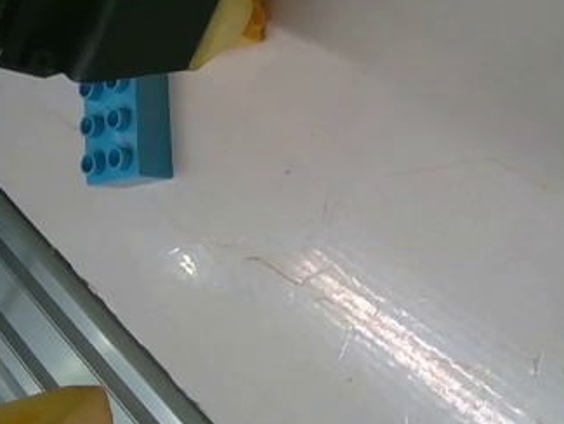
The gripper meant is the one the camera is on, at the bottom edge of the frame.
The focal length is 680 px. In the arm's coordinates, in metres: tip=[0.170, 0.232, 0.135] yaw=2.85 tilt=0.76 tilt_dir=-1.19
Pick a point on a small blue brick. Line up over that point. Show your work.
Small blue brick: at (124, 125)
Where the gripper would land: (557, 328)
Offset right in the picture ≈ -0.164 m
Offset up in the picture ≈ 0.072 m
Picture right, in the arm's axes = (cos(yaw), sin(yaw)) = (cos(2.85), sin(2.85)) = (-0.958, 0.287)
Picture up, in the arm's axes = (-sin(yaw), cos(yaw)) = (-0.287, -0.958)
Move = offset right × picture right + offset up × picture up = -0.164 × (-0.958, 0.287) + 0.072 × (-0.287, -0.958) = (0.136, -0.116) m
New position = tip + move = (0.170, 0.232) + (0.136, -0.116) = (0.306, 0.116) m
Distance to move = √(0.136² + (-0.116)²) = 0.179 m
Lined up before the move (within 0.02 m)? 0.179 ≥ 0.02, so no
